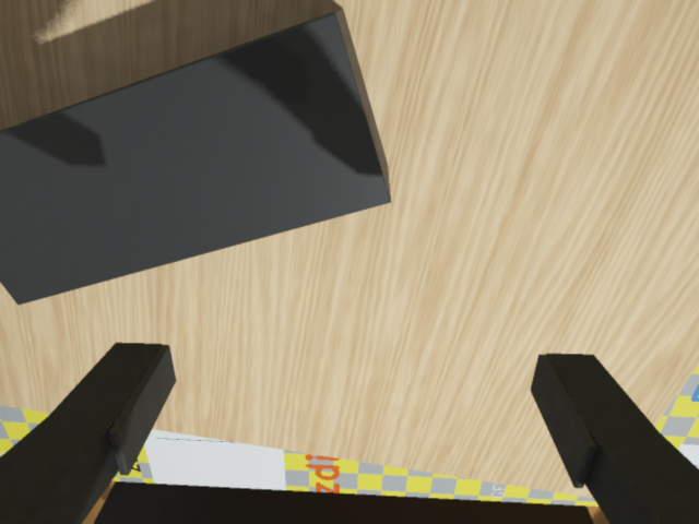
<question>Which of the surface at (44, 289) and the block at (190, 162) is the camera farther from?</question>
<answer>surface at (44, 289)</answer>
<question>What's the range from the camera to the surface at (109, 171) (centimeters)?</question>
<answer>15.0</answer>
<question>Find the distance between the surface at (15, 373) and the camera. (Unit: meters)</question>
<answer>0.248</answer>
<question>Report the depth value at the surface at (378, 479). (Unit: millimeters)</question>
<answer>281</answer>
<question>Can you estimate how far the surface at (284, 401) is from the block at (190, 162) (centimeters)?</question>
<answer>14.5</answer>
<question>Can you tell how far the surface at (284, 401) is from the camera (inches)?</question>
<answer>9.8</answer>
